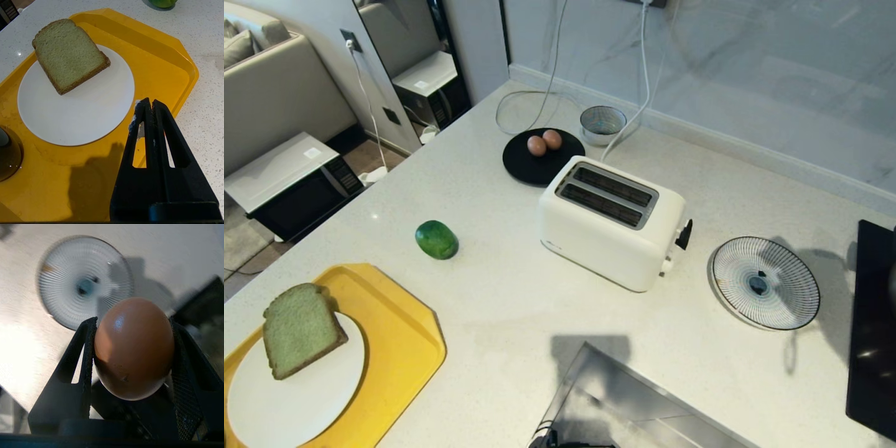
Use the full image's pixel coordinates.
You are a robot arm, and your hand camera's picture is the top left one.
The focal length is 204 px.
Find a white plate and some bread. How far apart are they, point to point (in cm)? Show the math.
White plate: pixel (82, 118), depth ≈ 34.2 cm
Bread: pixel (68, 54), depth ≈ 35.9 cm
Offset in the image plane ≈ 11.6 cm
Depth offset = 35.9 - 34.2 = 1.7 cm
Total distance = sqrt(offset in the image plane^2 + depth offset^2) = sqrt(11.6^2 + 1.7^2) = 11.7 cm
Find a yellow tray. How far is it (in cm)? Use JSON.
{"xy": [157, 59], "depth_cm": 39.7}
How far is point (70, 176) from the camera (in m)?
0.31
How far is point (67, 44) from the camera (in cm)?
36.4
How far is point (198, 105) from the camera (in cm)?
35.7
